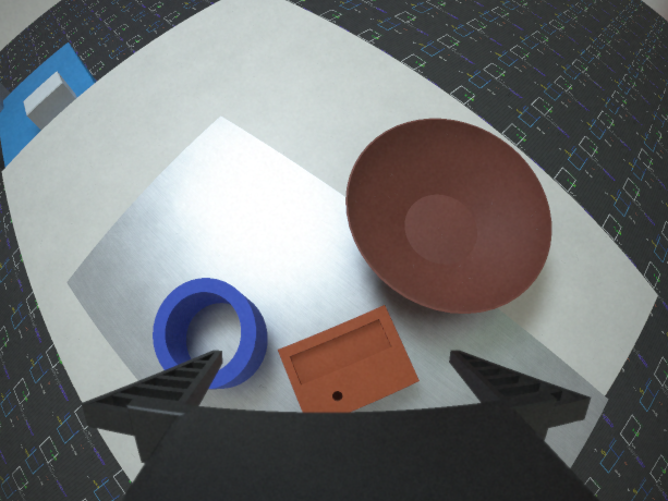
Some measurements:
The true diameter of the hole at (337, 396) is 1cm.
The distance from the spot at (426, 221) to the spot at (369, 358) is 16cm.
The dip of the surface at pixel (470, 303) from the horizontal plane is 51 degrees.
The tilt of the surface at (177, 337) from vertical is 0 degrees.
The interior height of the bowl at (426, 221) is 6cm.
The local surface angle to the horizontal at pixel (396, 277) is 47 degrees.
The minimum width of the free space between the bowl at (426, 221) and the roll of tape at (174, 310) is 11cm.
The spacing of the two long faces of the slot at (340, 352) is 3cm.
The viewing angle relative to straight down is 20 degrees.
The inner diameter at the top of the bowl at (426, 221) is 20cm.
